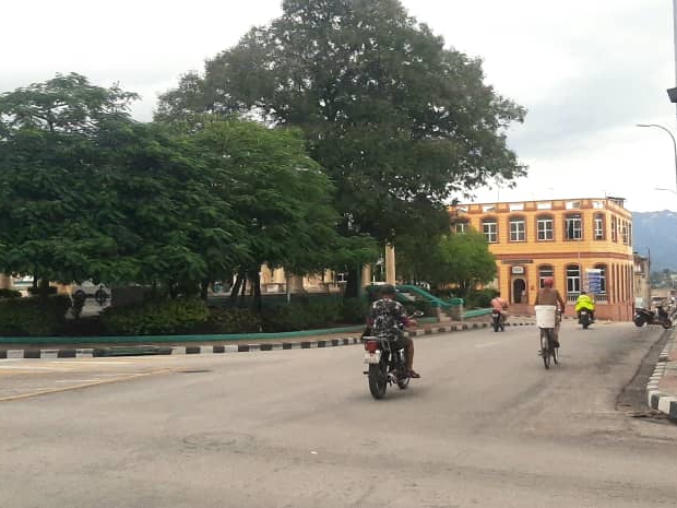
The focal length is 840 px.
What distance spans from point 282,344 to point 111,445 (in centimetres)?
1668

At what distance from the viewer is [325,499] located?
5.67 m

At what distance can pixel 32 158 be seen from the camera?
73.2 feet

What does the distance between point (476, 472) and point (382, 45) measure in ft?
91.7

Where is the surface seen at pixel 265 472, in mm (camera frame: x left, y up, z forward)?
(557, -1684, 6510)

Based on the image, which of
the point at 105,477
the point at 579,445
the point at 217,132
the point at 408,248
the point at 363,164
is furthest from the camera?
the point at 408,248

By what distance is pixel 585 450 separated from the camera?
24.5 ft

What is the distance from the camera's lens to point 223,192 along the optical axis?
25.5m

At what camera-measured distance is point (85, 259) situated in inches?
826

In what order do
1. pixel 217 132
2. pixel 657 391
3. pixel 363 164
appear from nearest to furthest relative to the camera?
1. pixel 657 391
2. pixel 217 132
3. pixel 363 164

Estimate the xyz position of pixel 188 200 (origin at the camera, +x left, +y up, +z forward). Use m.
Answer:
(4.15, 1.48, 23.56)

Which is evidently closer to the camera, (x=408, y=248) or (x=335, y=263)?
(x=335, y=263)

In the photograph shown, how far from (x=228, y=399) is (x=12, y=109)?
14.6m

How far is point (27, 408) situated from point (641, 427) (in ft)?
23.2

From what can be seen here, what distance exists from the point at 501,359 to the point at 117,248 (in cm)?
1066

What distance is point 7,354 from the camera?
21.5 m

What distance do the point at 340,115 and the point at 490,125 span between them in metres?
6.59

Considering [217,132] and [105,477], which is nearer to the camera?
[105,477]

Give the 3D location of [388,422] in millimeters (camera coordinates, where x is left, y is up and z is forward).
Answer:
(-542, -1828, 9093)

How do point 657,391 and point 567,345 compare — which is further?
point 567,345

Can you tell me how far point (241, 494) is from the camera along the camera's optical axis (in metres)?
5.82

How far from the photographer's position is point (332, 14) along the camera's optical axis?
33.5 metres

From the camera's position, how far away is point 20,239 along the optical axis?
2167 centimetres
